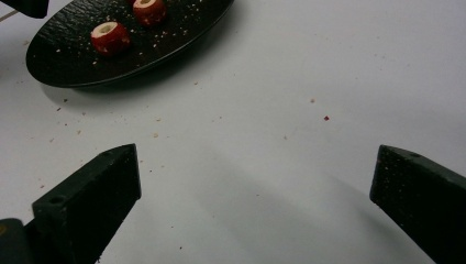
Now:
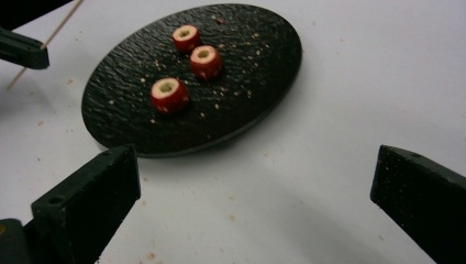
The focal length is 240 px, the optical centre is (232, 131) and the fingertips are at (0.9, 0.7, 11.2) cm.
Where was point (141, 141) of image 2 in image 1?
[77, 77]
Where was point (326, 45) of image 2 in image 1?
out of view
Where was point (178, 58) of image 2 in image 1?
[128, 12]
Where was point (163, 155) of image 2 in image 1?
[94, 83]
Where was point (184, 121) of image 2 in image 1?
[122, 60]
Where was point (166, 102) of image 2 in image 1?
[104, 42]
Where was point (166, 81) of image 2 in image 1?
[107, 25]
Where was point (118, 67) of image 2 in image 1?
[69, 22]
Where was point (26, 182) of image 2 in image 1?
out of view
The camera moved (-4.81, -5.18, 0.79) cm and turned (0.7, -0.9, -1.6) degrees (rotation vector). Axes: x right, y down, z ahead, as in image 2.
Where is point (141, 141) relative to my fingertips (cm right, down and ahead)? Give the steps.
In image 1: (77, 77)
Lens distortion: small
With the camera's turn undone = (77, 77) rotated by (-0.7, 0.9, 1.6) degrees = (84, 76)
Disparity in y = 76 - 141 = -65 px
Pixels from centre = 76 - 131 = -55 px
Depth = (focal length * move down - pixels from centre * move ahead) / disparity = (240 * (-5.18) - (-55) * 0.79) / (-65) = (-1243.2 - (-43.45)) / (-65) = -1199.75 / (-65) = 18.5 cm
Right of the camera = (x - centre x) * depth / focal length = (141 - 232) * 18.5 / 240 = -7.0 cm
Down from the camera = (y - centre y) * depth / focal length = (141 - 131) * 18.5 / 240 = 0.8 cm
From the fingertips = (right, down, depth) - fingertips = (-7.0, 0.8, 18.5) - (0.9, 0.7, 11.2) = (-7.9, 0.1, 7.3) cm
If I closed now, would that point be between the fingertips? no
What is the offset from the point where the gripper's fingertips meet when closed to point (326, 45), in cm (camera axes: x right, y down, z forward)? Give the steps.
In image 1: out of view, so can't triangulate
Depth by eye ~ 23.3 cm
Right of the camera ~ 9.3 cm
Down from the camera ~ -8.4 cm
From the fingertips = (right, down, depth) - fingertips = (9.3, -8.4, 23.3) - (0.9, 0.7, 11.2) = (8.4, -9.1, 12.1) cm
If I closed now, would that point be between the fingertips? no
